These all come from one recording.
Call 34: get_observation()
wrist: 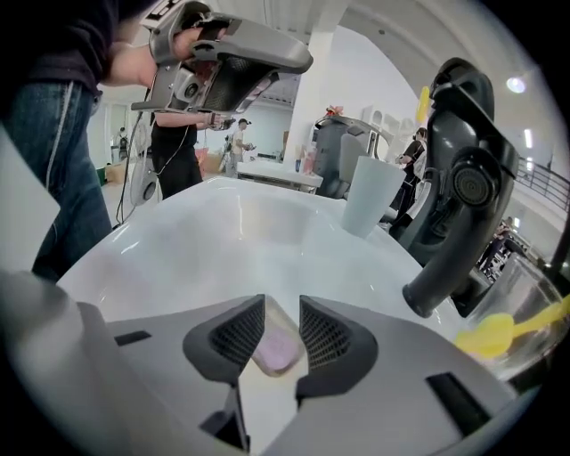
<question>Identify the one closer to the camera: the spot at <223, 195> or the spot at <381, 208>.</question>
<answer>the spot at <381, 208></answer>
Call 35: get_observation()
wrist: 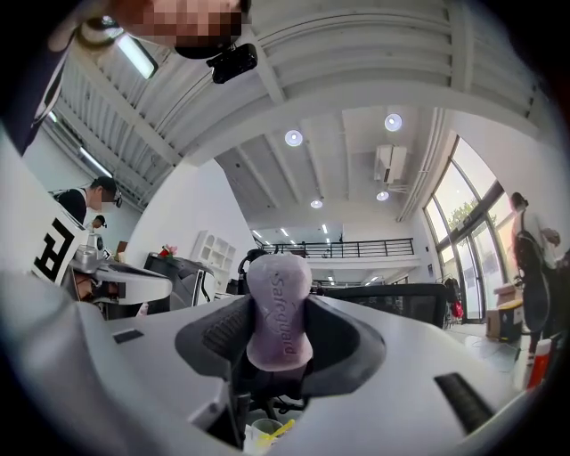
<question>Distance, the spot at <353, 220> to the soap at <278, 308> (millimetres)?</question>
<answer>6439mm</answer>
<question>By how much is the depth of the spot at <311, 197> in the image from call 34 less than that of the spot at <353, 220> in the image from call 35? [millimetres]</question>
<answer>5286mm</answer>
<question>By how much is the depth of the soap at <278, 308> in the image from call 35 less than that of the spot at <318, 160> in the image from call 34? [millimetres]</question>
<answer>1061mm</answer>
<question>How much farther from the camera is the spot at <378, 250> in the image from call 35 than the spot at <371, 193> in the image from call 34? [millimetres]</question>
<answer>4606mm</answer>
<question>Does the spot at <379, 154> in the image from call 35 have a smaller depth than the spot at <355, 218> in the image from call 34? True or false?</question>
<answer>false</answer>
